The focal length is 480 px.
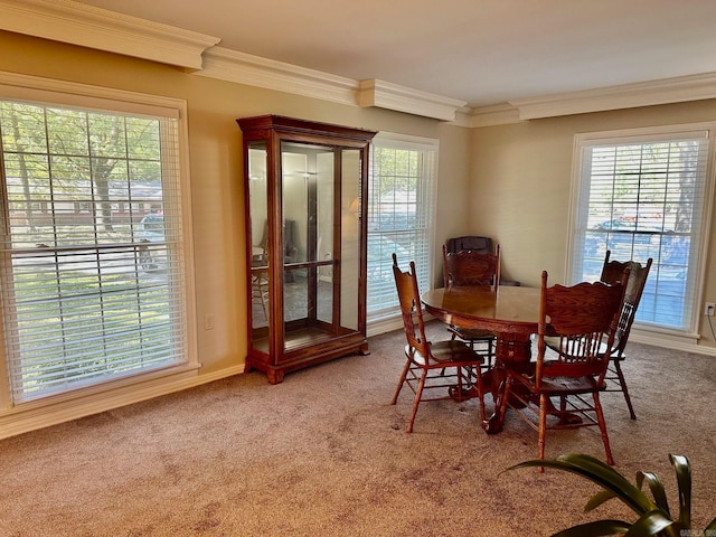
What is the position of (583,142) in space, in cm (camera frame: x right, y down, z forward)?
(224, -125, 474)

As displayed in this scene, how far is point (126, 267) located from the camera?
10.1ft

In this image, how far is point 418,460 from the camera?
2492mm

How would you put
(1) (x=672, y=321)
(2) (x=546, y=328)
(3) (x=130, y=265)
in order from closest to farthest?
(2) (x=546, y=328) < (3) (x=130, y=265) < (1) (x=672, y=321)

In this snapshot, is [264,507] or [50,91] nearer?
[264,507]

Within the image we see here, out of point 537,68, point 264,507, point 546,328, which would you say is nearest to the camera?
point 264,507

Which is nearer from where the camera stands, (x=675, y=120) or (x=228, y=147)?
(x=228, y=147)

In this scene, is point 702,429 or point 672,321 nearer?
point 702,429

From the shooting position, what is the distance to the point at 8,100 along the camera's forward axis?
2.55 metres

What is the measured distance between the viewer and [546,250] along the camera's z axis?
202 inches

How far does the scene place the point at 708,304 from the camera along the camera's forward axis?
13.8 feet

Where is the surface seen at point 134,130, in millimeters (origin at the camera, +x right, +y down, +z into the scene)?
(-1414, -876, 3025)

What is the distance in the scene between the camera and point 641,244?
4.50 meters

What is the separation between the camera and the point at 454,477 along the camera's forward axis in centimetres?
235

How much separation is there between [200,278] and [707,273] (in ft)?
14.0

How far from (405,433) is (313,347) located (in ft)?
4.01

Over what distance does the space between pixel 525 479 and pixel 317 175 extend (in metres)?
2.57

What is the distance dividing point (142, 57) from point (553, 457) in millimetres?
3284

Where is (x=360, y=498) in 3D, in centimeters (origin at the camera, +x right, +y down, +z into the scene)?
(1, 105, 217)

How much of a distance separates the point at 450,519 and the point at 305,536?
2.01ft

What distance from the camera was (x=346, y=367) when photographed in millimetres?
3838

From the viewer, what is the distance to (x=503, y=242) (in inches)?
216

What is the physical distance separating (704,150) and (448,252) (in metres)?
2.53
